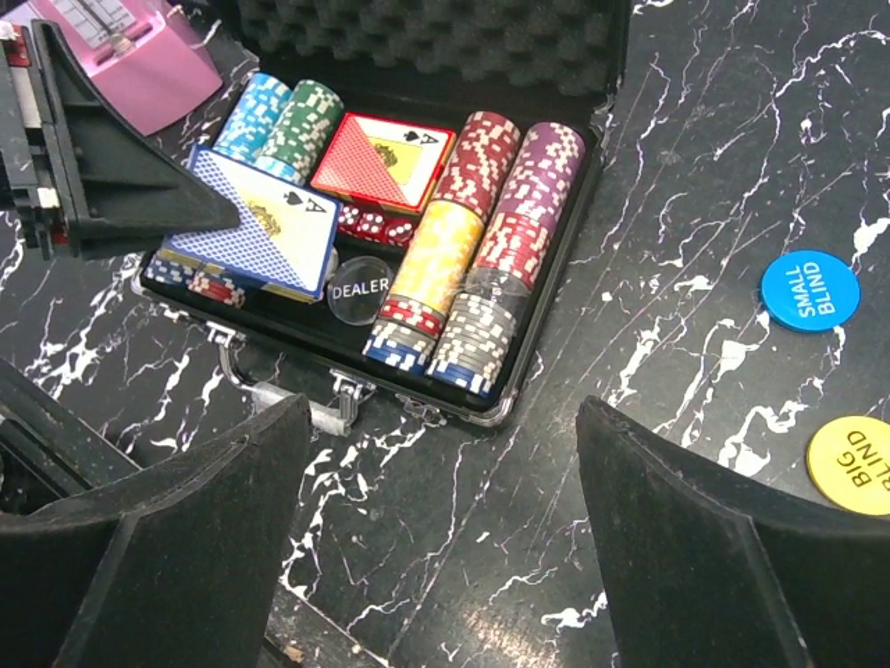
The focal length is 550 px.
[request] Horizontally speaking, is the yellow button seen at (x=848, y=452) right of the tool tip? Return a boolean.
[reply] True
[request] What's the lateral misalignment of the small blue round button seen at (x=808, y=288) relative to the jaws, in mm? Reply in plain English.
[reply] The lateral offset of the small blue round button seen at (x=808, y=288) from the gripper fingertips is 211 mm right.
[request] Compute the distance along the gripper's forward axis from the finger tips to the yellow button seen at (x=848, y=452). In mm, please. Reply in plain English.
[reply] The remaining forward travel before the fingers are even with the yellow button seen at (x=848, y=452) is 57 mm.
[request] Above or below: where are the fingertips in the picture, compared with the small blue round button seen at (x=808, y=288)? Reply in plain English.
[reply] The fingertips appear below the small blue round button seen at (x=808, y=288) in the picture.
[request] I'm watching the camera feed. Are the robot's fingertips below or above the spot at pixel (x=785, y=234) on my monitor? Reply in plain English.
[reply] In the picture, the robot's fingertips are below the spot at pixel (x=785, y=234).
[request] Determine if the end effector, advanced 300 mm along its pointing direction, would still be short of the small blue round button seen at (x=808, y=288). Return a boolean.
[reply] False
